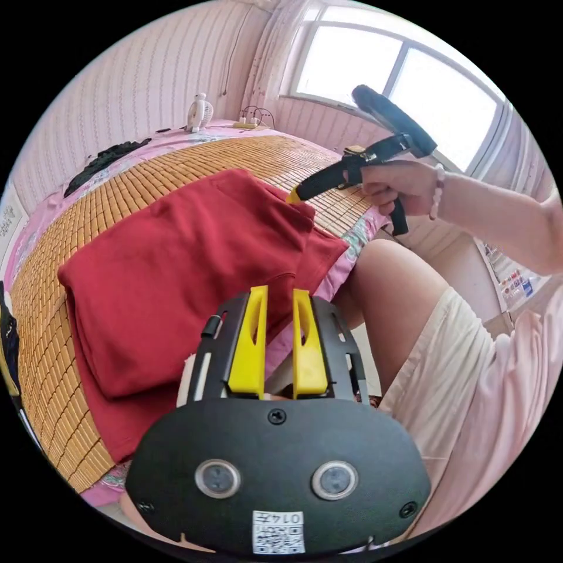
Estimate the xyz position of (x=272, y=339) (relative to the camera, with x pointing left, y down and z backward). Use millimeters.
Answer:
(14, 71, -217)

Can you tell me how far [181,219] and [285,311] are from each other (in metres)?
0.23

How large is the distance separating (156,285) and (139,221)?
0.13 metres

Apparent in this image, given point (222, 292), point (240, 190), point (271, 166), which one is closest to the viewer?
point (222, 292)

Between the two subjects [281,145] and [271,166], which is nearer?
[271,166]

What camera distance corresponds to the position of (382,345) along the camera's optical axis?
0.26 m

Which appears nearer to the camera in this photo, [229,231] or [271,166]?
[229,231]

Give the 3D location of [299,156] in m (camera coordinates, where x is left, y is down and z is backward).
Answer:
(-0.085, -0.666, -0.685)

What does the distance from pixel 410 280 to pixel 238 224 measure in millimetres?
340

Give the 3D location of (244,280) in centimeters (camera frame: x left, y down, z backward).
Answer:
(5.3, -0.9, -22.8)

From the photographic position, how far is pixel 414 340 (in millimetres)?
207

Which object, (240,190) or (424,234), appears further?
(424,234)

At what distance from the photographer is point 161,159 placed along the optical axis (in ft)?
1.56

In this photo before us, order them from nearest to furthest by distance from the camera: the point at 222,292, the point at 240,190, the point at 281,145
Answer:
the point at 222,292, the point at 240,190, the point at 281,145

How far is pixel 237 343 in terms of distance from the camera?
0.08m

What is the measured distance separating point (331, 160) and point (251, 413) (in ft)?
3.63

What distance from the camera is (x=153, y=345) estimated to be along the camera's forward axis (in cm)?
15.0

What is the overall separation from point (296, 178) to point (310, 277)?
1.414ft

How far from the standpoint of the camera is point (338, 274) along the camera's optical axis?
347 mm

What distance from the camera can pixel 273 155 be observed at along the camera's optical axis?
2.039 feet

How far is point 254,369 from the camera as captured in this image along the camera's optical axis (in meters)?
0.07

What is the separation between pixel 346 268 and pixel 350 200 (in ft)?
1.00

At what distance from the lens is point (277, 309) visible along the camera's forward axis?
0.22m
